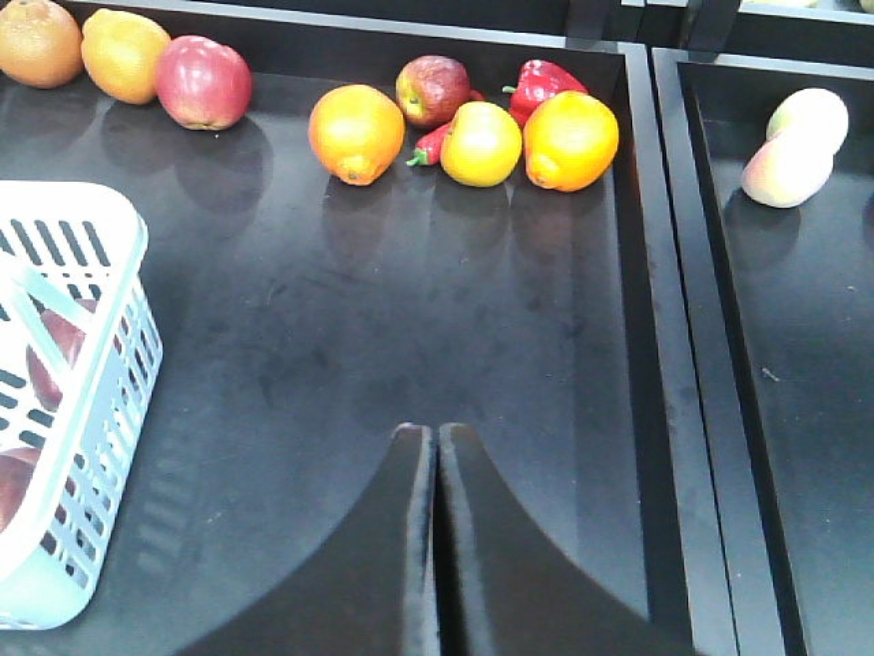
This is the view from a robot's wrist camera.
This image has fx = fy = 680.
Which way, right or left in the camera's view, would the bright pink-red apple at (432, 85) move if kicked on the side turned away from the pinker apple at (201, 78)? Left.
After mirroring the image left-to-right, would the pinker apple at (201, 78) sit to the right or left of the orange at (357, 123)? Right.
